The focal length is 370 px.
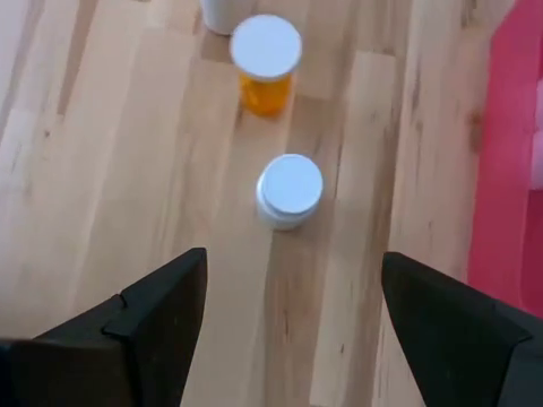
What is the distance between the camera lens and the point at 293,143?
291 mm

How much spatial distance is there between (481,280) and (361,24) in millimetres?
226

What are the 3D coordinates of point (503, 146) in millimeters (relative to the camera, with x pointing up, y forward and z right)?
(40, 258, 164)

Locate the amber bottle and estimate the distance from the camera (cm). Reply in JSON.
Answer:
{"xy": [266, 75], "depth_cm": 22.9}

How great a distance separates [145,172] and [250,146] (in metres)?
0.08

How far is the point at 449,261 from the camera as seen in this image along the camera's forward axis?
27.7 cm

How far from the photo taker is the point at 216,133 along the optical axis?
29.0 centimetres

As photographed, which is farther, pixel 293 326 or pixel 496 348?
pixel 293 326

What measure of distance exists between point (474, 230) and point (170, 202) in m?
0.23

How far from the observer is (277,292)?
26.8cm

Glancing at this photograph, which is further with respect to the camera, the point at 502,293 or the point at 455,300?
the point at 502,293

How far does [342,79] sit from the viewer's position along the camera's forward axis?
303 mm

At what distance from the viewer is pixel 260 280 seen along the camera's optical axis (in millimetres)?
269

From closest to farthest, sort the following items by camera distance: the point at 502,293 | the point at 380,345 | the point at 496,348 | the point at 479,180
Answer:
the point at 496,348, the point at 502,293, the point at 380,345, the point at 479,180

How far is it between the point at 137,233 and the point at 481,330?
0.25 metres

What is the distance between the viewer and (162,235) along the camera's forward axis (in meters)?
0.27

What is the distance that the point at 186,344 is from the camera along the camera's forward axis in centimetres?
8.8

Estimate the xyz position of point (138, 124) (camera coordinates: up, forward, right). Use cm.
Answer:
(6.2, 28.9, -10.6)
